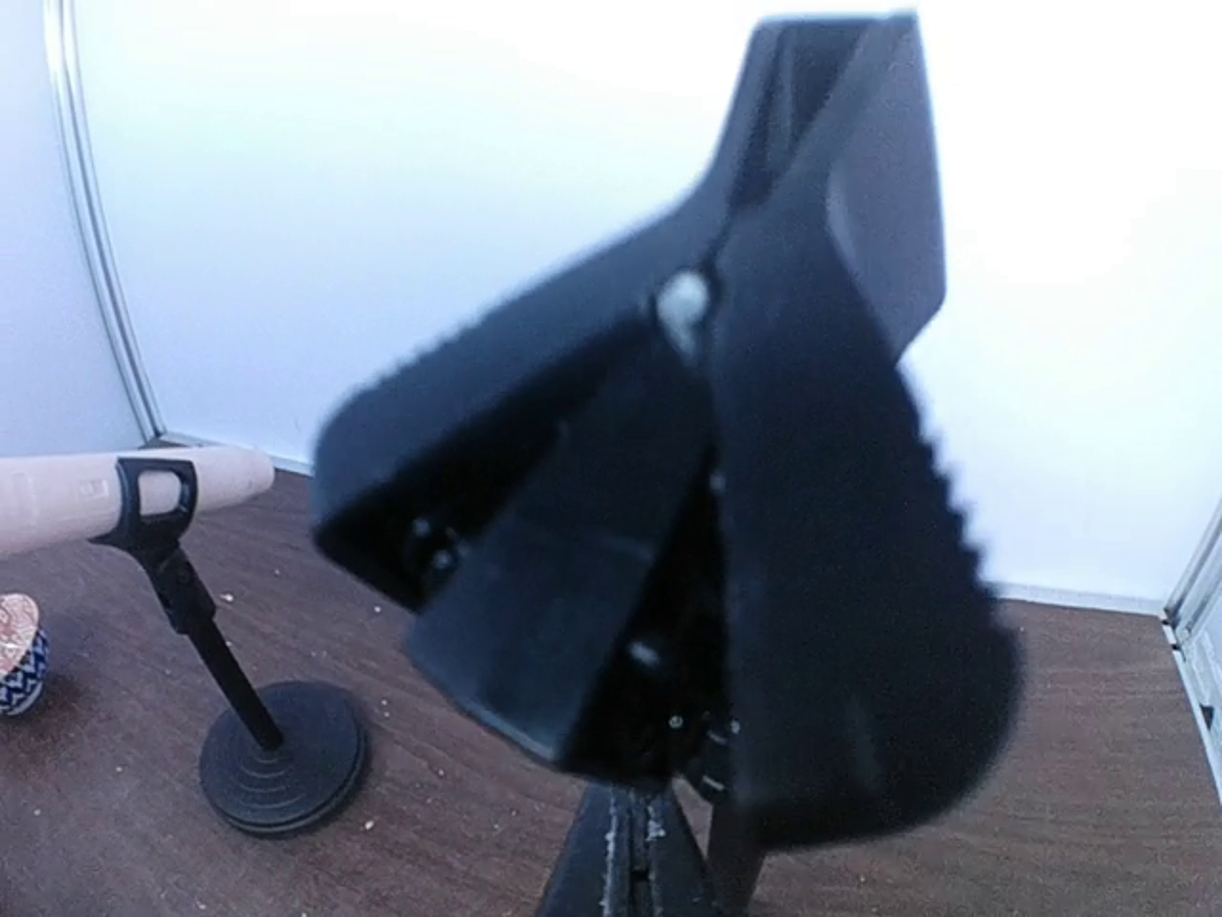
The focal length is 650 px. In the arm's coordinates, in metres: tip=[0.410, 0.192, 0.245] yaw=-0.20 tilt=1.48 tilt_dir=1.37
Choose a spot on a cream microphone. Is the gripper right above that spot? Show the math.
Cream microphone: pixel (58, 497)
Going straight down, the gripper lands: below the picture
Gap right in the picture ≈ -0.204 m
Gap up in the picture ≈ 0.087 m
Picture right, in the arm's axes = (cos(yaw), sin(yaw)) = (cos(-0.20), sin(-0.20)) = (0.980, -0.199)
Picture up, in the arm's axes = (-sin(yaw), cos(yaw)) = (0.199, 0.980)
Move = gap right × picture right + gap up × picture up = -0.204 × (0.980, -0.199) + 0.087 × (0.199, 0.980) = (-0.183, 0.126) m
Goal = tip + move = (0.410, 0.192) + (-0.183, 0.126) = (0.227, 0.318) m
Distance to move = √((-0.183)² + 0.126²) = 0.222 m
Lined up (within 0.02 m)? 0.222 ≥ 0.02, so no
